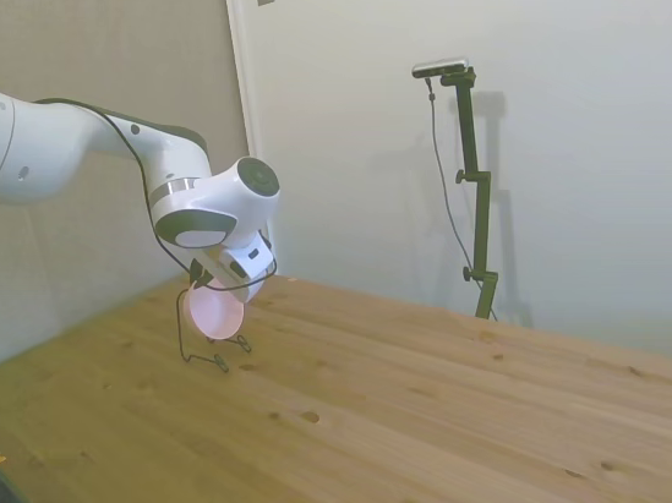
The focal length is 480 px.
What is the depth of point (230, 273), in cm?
80.4
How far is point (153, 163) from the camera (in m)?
0.670
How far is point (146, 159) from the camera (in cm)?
67.9
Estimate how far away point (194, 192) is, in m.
0.638
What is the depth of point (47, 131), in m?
0.484
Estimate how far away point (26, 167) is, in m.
0.464
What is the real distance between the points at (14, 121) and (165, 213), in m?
0.218
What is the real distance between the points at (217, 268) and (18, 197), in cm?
38.4
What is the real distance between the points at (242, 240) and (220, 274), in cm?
11.6
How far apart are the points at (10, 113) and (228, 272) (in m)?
0.431
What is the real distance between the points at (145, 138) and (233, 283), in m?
0.289
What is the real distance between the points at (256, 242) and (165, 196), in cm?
19.3
